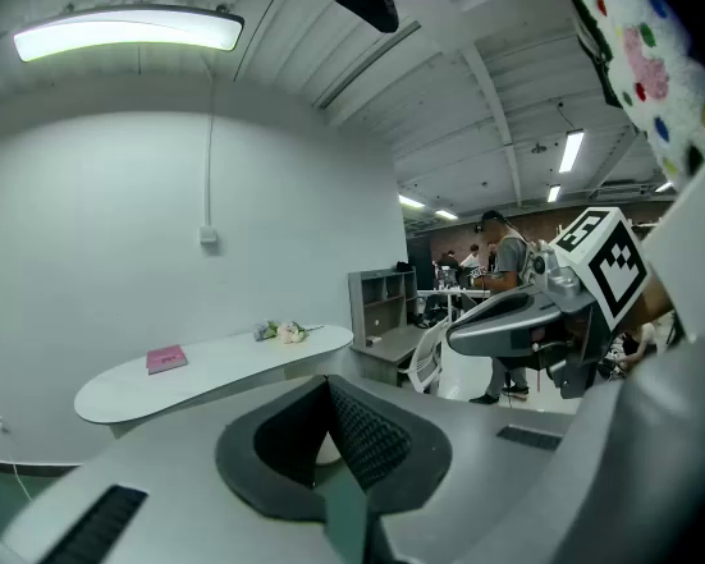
Point (195, 334) has a depth from the camera of 30 in.
The camera is separated from point (338, 258) by 56 in.
With point (348, 306) set to zero depth, point (463, 195) sits at 88 in.
Seen from the camera, point (166, 253) lies at a depth of 27 in.
Point (266, 218) lies at roughly 41 in from the camera.
Seen from the camera, point (193, 234) lies at a depth of 31 in.
Point (348, 306) lies at a distance from point (338, 258) of about 15 in.
